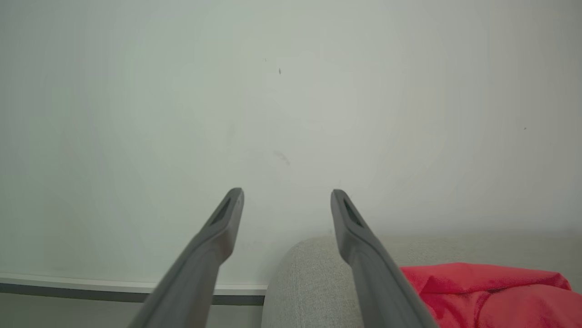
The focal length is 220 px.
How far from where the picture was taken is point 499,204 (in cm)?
53.6

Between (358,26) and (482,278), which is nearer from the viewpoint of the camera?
(482,278)

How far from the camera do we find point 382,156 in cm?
47.2

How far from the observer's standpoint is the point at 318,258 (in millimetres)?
346

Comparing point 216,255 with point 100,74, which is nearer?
point 216,255

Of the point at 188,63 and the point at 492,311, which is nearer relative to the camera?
the point at 492,311

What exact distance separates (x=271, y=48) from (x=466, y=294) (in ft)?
1.403

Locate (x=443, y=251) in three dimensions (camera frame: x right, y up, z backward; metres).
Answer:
(0.253, -0.114, -0.356)

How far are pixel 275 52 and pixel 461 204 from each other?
1.789ft

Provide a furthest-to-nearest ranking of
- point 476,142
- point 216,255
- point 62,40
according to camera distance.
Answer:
point 476,142 → point 62,40 → point 216,255

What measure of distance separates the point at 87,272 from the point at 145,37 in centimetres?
57.8

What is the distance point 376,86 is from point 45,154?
0.660 metres

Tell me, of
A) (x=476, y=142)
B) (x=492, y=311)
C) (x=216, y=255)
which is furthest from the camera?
(x=476, y=142)

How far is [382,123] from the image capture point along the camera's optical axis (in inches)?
17.44

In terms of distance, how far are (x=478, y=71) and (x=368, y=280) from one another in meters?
0.537

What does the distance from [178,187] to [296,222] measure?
271mm

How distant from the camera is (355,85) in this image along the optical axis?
41.1 cm

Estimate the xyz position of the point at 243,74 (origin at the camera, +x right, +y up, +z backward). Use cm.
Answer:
(-8.0, 18.9, -39.3)

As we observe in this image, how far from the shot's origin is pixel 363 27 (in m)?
0.373

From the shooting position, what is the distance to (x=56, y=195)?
45.8 centimetres

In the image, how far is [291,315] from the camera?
282 mm

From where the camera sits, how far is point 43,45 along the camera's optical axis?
0.350 meters

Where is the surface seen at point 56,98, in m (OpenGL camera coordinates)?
(-0.422, 0.151, -0.385)
